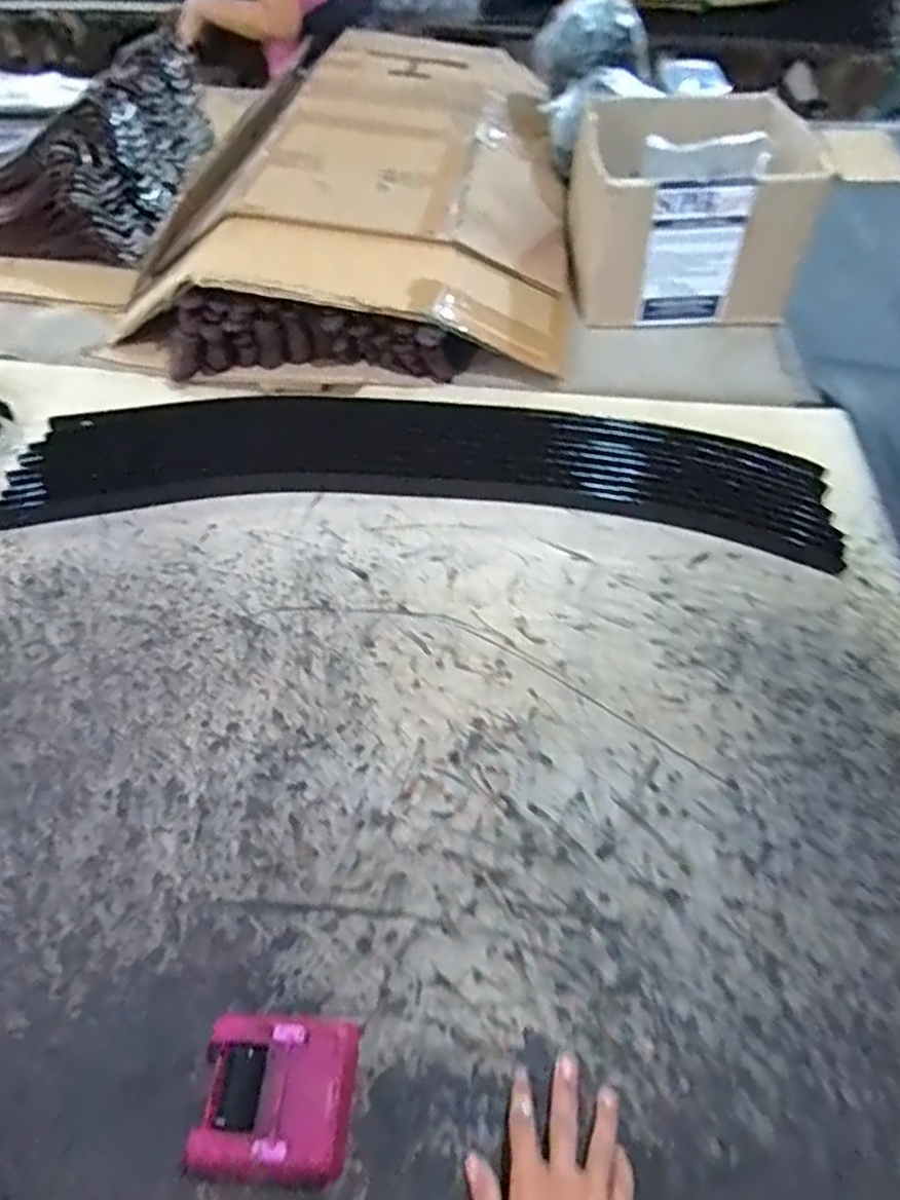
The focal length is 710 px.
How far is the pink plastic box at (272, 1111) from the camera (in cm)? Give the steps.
Endpoints: (187, 1136), (348, 1135)
Physical size ≈ 12.5 cm
Apparent size = √((348 - 187)² + (1136 - 1135)²) = 161 px
Distance from the camera = focal length × physical size / apparent size = 710 × 12.5 / 161 = 55.1 cm
